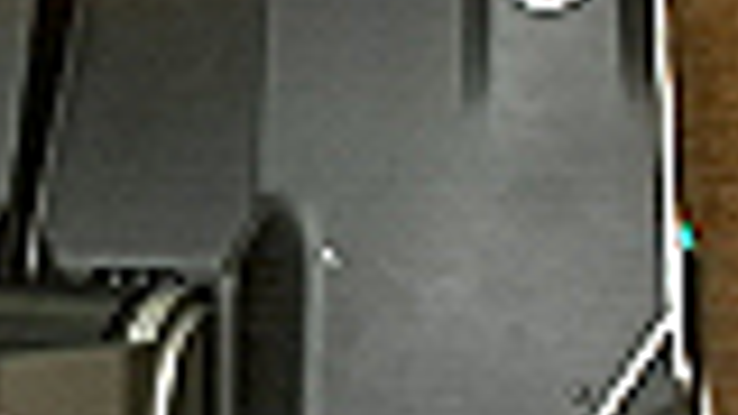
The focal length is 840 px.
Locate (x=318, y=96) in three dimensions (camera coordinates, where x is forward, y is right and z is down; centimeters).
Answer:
(49.9, -3.1, -6.7)

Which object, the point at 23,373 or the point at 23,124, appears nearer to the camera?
the point at 23,373

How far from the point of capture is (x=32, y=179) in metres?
0.58

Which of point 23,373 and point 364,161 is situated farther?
point 364,161

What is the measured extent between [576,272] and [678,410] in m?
0.08

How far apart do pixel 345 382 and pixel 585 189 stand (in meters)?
0.17

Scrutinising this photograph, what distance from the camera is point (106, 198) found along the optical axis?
58.3 cm

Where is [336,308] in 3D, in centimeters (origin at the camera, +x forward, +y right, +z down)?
(47.7, -1.9, 5.7)

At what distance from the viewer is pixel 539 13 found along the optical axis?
0.47 meters

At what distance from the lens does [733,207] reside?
0.67 m

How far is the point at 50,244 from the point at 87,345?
229mm

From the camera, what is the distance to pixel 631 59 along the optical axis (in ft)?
1.49

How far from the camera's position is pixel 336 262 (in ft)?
1.58

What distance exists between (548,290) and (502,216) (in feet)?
0.15

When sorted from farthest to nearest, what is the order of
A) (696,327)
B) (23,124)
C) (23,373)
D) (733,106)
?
(733,106) > (23,124) > (696,327) > (23,373)

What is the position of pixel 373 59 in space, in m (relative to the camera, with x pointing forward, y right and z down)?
(0.493, 0.002, -0.088)

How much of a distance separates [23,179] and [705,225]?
0.51 meters

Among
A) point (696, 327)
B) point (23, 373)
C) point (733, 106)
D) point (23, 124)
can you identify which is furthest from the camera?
point (733, 106)

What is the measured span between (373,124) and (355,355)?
132 mm

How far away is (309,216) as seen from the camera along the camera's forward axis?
0.49 meters

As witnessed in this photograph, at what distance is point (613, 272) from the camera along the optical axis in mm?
444

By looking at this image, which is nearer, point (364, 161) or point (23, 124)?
point (364, 161)

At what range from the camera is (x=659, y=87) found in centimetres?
45.0
